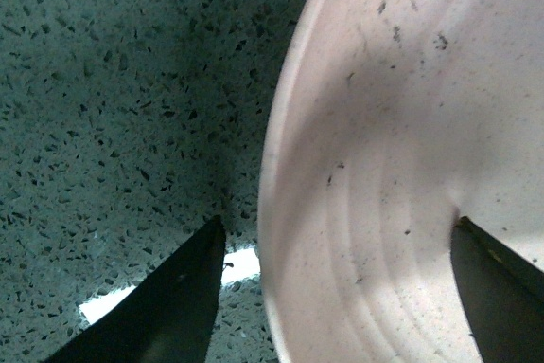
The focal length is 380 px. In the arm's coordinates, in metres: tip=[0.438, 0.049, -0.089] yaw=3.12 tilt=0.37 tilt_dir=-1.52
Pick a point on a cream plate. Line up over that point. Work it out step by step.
Cream plate: at (440, 95)
Going straight down, the gripper lands at: (335, 230)
Offset right in the picture ~ 0.025 m
Offset up in the picture ~ 0.037 m
Picture right, in the arm's axes = (cos(yaw), sin(yaw)) = (cos(3.12), sin(3.12)) = (-1.000, 0.022)
Picture up, in the arm's axes = (-sin(yaw), cos(yaw)) = (-0.022, -1.000)
Move = offset right * picture right + offset up * picture up = 0.025 * (-1.000, 0.022) + 0.037 * (-0.022, -1.000) = (-0.026, -0.036) m
Target = tip + move = (0.438, 0.049) + (-0.026, -0.036) = (0.412, 0.013) m
Length of the move = sqrt((-0.026)**2 + (-0.036)**2) = 0.044 m
Already lined up (within 0.02 m)? 0.044 >= 0.02, so no
